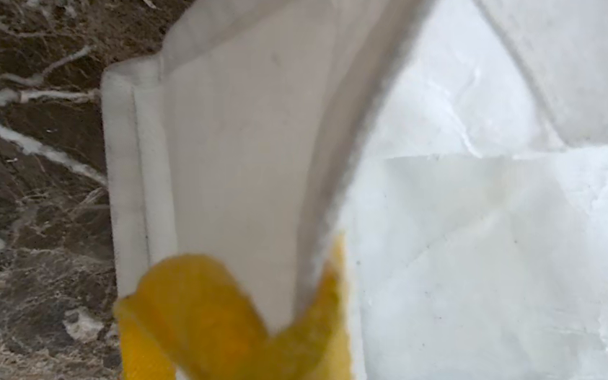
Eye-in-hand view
<question>What's the depth of pixel (492, 254) in this frame in centimetres? A rough figure will do. Digits only.</question>
<answer>21</answer>
<question>Looking at this photo, is pixel (588, 35) farther from the camera than pixel (17, 17)? Write 1 for yes and 0 for no.</question>
<answer>0</answer>
<question>How far is pixel (120, 214) from where the picture was taken in centimetres? A rough figure will do. Digits only.</question>
<answer>23</answer>
<question>Straight-line distance, pixel (492, 254) to pixel (588, 35) in centimetres? A rough figure will do. Digits only.</question>
<answer>13</answer>
<question>need distance pixel (17, 17) to pixel (558, 317)
Give it in centimetres. A rough figure will do. Digits only.</question>
<answer>27</answer>
<question>Less than 10 cm from the camera: is that where pixel (4, 143) is? Write 1 for yes and 0 for no.</question>
<answer>0</answer>
